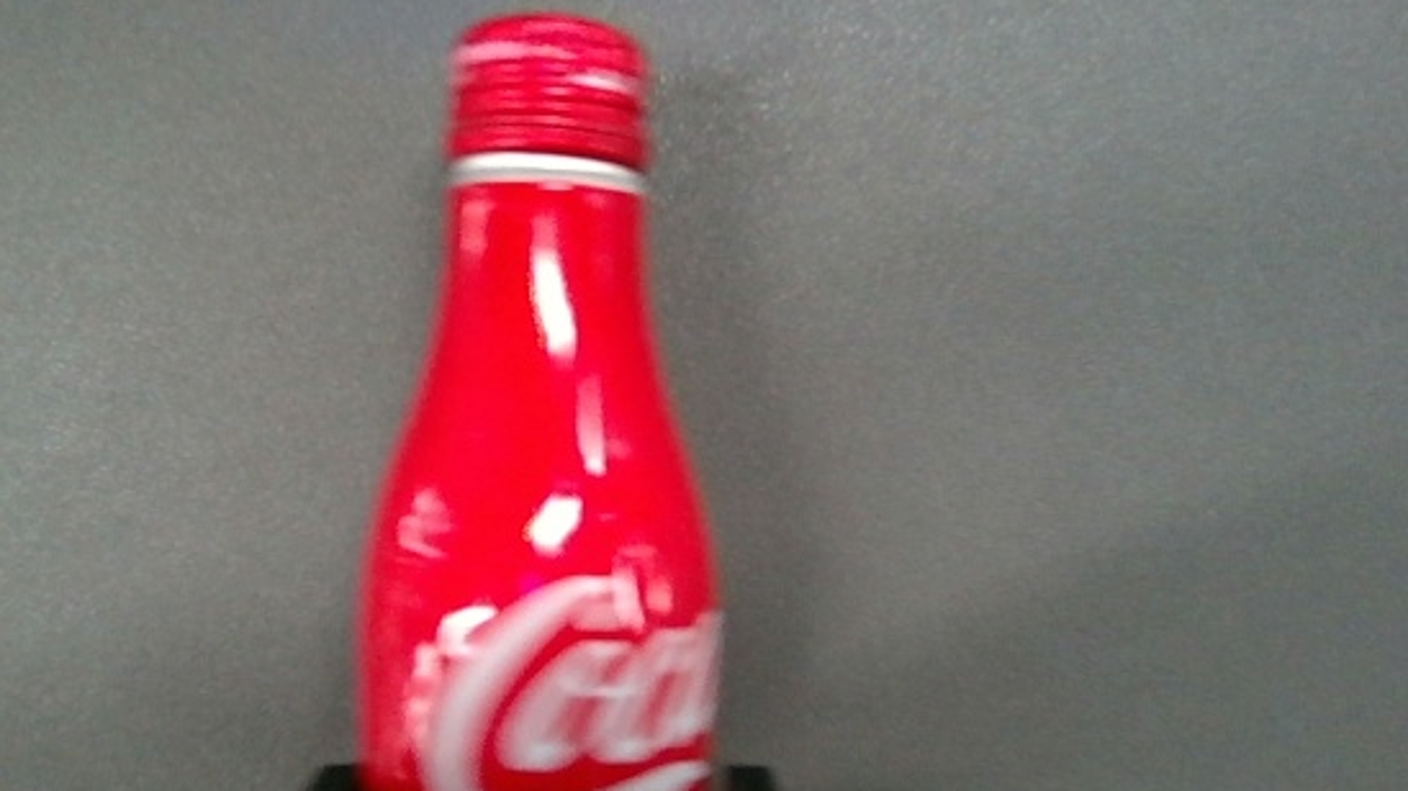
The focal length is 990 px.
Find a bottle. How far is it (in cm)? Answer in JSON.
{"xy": [543, 622], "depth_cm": 12.1}
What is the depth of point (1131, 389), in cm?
16.5
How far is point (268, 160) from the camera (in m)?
0.163
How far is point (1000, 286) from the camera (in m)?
0.164
